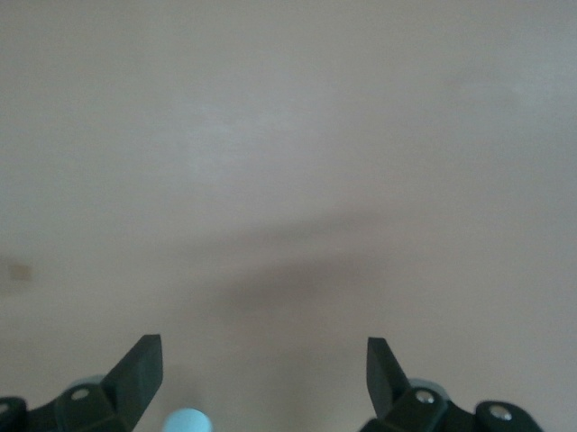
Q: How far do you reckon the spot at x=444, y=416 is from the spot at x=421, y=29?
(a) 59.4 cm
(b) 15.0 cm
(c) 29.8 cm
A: a
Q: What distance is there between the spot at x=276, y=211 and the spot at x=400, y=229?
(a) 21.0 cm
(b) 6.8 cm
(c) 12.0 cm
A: a
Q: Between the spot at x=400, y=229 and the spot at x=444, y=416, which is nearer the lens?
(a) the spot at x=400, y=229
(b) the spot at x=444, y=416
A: b
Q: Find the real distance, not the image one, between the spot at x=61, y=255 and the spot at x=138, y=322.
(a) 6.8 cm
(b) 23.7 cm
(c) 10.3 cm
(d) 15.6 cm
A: d
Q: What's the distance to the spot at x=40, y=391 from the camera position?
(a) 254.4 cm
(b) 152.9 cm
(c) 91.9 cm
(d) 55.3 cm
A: d
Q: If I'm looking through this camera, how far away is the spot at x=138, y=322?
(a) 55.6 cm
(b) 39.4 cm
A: a
